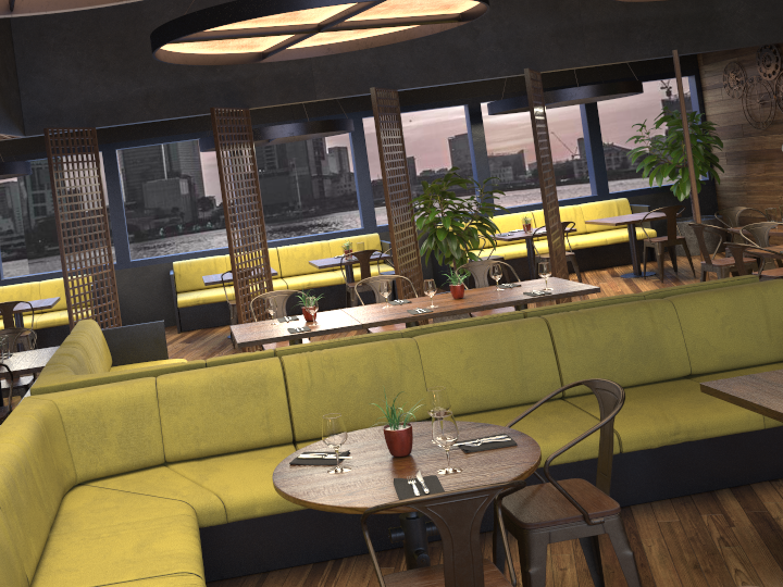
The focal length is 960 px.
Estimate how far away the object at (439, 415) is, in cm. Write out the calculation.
Endpoints: (435, 388), (444, 441)
Physical size ≈ 21.3 cm
Apparent size = √((444 − 435)² + (441 − 388)²) = 54 px
Distance from the camera = focal length × physical size / apparent size = 960 × 21.3 / 54 = 378.7 cm
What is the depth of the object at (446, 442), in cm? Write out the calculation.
Endpoints: (443, 408), (447, 474)
Physical size ≈ 23.6 cm
Apparent size = √((447 − 443)² + (474 − 408)²) = 66 px
Distance from the camera = focal length × physical size / apparent size = 960 × 23.6 / 66 = 343.3 cm
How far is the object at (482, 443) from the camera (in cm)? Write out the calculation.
Endpoints: (459, 448), (512, 439)
Physical size ≈ 20.6 cm
Apparent size = √((512 − 459)² + (448 − 439)²) = 54 px
Distance from the camera = focal length × physical size / apparent size = 960 × 20.6 / 54 = 366.2 cm
